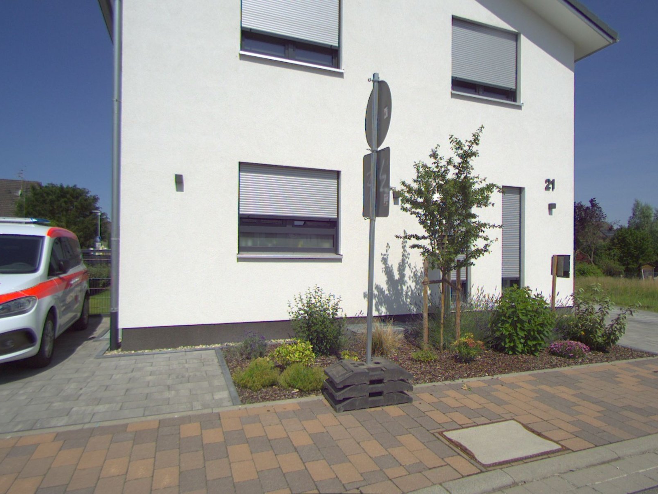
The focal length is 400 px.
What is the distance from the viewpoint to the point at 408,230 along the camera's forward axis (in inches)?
286

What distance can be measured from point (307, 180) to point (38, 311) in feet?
13.2

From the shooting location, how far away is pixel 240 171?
249 inches

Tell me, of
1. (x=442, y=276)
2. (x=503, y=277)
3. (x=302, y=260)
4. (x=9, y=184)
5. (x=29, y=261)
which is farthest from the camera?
(x=9, y=184)

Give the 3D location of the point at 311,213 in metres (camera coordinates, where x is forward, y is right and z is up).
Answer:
(6.75, -0.29, 0.54)

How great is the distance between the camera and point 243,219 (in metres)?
6.51

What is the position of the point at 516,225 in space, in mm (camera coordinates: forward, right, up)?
(8210, 3846, 419)

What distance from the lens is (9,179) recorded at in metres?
47.4

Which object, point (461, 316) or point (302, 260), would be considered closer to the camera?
point (461, 316)

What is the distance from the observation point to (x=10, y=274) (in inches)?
186

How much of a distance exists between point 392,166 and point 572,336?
13.2 feet

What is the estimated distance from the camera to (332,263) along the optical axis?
6784 millimetres

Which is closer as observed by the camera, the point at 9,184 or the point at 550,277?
the point at 550,277

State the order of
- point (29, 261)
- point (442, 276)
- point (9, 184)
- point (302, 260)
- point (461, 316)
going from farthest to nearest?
point (9, 184)
point (442, 276)
point (302, 260)
point (461, 316)
point (29, 261)

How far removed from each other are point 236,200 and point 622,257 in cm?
5473

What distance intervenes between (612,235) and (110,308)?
186 ft

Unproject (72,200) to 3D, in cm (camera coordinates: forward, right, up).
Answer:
(3538, -2210, 383)

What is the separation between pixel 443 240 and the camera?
5.97 meters

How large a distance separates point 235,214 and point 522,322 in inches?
179

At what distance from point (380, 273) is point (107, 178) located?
14.6 ft

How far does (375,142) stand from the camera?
3.65 metres

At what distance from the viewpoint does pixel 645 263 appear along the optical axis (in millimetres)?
50001

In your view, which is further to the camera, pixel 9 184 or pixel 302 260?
pixel 9 184
